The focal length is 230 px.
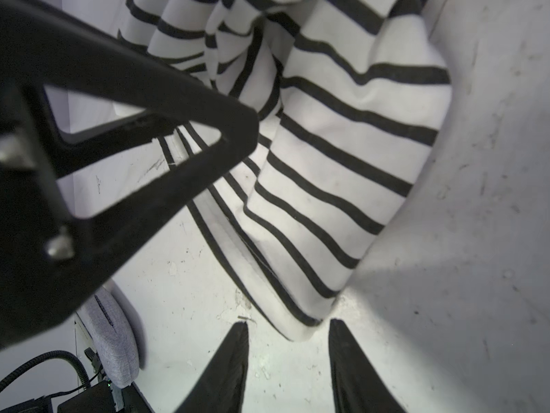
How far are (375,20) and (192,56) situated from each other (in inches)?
3.78

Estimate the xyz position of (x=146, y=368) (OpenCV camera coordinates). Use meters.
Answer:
(-0.151, 0.180, 0.288)

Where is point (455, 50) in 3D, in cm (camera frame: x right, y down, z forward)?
(6.4, -5.1, 7.7)

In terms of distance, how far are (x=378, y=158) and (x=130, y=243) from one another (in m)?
0.09

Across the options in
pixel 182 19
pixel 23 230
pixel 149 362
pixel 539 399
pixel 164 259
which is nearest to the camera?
pixel 23 230

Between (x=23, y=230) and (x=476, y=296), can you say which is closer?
(x=23, y=230)

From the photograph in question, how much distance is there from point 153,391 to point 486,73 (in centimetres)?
38.2

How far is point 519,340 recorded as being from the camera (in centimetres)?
7.3

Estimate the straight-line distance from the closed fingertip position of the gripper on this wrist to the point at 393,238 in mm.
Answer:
58

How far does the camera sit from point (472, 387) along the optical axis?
0.08 m

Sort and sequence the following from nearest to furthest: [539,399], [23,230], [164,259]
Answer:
1. [23,230]
2. [539,399]
3. [164,259]

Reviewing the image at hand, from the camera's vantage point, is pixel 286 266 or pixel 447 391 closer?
pixel 447 391

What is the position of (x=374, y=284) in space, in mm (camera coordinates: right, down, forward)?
(45, 32, 102)

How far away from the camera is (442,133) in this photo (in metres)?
0.08

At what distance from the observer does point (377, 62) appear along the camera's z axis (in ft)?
0.26

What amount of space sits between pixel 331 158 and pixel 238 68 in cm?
5.8

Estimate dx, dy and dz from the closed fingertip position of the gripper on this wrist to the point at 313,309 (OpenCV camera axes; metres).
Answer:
(0.016, 0.001, 0.022)

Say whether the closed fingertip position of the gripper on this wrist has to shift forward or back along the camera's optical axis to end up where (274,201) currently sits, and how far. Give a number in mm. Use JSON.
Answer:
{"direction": "forward", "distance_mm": 29}

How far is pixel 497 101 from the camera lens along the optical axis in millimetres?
71

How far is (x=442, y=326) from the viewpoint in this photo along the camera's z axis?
8.6 cm

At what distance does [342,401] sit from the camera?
3.10 inches

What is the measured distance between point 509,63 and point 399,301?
0.286ft

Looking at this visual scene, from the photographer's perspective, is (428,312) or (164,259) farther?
(164,259)

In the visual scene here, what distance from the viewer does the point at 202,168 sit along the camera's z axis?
0.251 feet

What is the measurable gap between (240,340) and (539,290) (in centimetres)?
9.8

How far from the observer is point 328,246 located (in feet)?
0.35

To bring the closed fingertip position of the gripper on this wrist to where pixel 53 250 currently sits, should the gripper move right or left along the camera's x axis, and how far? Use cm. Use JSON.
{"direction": "left", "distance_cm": 5.2}
